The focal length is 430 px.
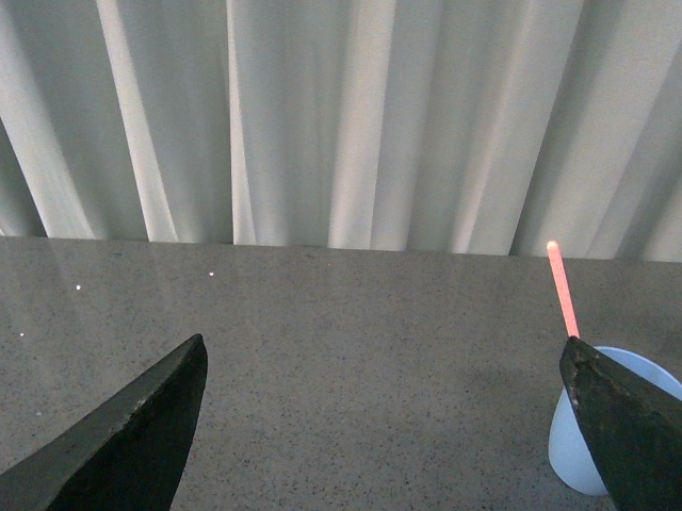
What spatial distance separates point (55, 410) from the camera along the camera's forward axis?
0.393 metres

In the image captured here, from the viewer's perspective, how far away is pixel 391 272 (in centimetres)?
61.6

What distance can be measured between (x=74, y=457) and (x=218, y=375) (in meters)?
0.396

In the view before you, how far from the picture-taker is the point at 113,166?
2.044ft

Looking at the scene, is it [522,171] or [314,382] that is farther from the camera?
[522,171]

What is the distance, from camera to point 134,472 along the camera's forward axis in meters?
0.071

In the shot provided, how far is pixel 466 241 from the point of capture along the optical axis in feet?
2.150

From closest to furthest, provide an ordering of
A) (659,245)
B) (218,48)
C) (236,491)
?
(236,491) < (218,48) < (659,245)

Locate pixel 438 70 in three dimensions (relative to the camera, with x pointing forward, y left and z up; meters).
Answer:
(0.528, -0.122, 0.238)

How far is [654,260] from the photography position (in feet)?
2.204

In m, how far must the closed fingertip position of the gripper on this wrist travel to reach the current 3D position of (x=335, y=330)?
0.408

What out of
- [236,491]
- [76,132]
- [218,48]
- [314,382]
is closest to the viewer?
[236,491]

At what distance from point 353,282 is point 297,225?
0.465 ft

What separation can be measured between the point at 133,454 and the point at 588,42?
625 millimetres

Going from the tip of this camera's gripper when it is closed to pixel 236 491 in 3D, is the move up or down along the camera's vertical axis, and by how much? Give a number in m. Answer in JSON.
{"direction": "down", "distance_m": 0.162}

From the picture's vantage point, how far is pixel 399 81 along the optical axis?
518 mm

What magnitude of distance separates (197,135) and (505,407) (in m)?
0.513

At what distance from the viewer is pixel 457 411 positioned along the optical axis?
410mm

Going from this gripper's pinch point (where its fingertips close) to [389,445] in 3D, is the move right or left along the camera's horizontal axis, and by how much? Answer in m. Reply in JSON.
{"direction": "right", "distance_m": 0.035}

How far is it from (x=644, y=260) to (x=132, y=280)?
0.778 meters

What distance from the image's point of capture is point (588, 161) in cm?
57.1

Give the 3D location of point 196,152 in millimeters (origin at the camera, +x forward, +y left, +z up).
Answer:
(601, 204, 154)

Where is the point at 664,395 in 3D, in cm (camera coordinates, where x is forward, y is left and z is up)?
(7.7, -5.9, -2.4)

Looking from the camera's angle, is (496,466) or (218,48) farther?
(218,48)

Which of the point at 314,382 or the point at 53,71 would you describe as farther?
the point at 53,71

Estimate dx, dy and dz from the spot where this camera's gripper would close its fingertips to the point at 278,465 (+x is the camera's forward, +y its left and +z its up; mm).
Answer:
(255, 61, -151)
